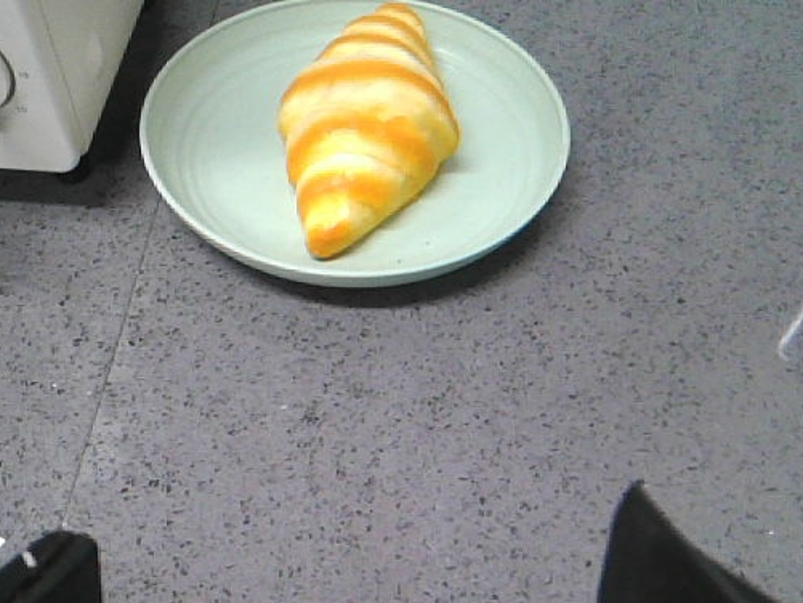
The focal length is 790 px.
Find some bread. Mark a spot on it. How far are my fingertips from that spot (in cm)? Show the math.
Where the fingertips would meet: at (352, 583), depth ≈ 11.7 cm
Bread: at (366, 124), depth ≈ 33.9 cm
Forward = object depth - fingertip depth = 33.9 - 11.7 = 22.2 cm
Right of the fingertips ≈ 1.2 cm
Down from the fingertips ≈ -13.6 cm
Distance = sqrt(forward^2 + right^2 + down^2) = sqrt(22.2^2 + 1.2^2 + (-13.6)^2) = 26.1 cm
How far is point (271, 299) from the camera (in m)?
0.34
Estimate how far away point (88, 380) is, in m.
0.32
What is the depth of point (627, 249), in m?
0.36
